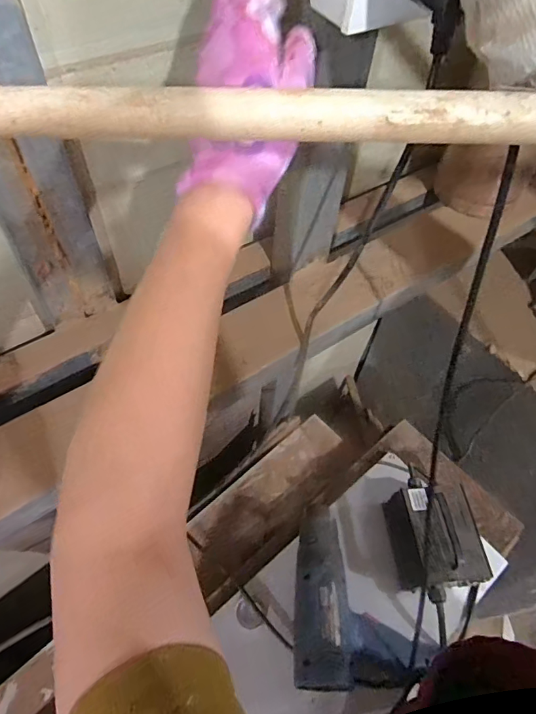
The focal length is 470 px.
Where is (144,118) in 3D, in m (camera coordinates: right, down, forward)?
(-0.052, -0.100, 0.195)

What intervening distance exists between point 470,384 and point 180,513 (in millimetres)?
739

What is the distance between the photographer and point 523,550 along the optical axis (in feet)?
3.080

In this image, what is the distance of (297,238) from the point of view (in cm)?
48.4

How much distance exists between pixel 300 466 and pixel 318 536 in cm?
17.5

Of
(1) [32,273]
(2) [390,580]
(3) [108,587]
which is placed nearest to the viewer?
(3) [108,587]

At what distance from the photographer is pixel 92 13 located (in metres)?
0.317

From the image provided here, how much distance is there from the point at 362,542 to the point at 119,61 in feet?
2.120

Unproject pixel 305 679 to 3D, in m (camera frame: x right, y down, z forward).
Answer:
(0.045, 0.383, 0.553)

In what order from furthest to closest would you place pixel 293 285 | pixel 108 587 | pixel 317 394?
pixel 317 394 > pixel 293 285 > pixel 108 587

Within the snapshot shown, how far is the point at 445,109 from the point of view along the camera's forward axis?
190 millimetres

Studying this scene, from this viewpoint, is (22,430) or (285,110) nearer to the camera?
(285,110)

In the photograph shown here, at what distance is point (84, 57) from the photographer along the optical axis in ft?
1.087

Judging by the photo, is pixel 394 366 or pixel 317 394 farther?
pixel 317 394

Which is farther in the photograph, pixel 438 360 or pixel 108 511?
pixel 438 360

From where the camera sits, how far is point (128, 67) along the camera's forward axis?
1.155 feet

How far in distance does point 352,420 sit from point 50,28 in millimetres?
964

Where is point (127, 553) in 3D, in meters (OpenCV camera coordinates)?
(-0.068, 0.095, 0.226)

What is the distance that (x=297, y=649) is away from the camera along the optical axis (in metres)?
0.570

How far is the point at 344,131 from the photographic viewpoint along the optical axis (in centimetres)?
19.7

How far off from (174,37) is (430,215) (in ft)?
1.196

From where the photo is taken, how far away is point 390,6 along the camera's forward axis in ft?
0.944
